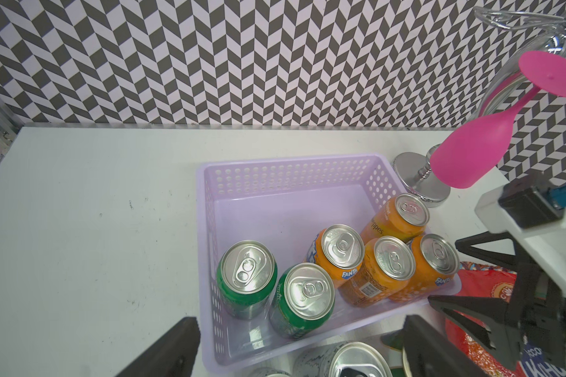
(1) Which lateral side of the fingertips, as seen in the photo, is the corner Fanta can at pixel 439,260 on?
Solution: right
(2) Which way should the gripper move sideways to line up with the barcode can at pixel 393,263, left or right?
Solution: right
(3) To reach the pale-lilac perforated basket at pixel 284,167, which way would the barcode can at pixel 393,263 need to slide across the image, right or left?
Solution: left
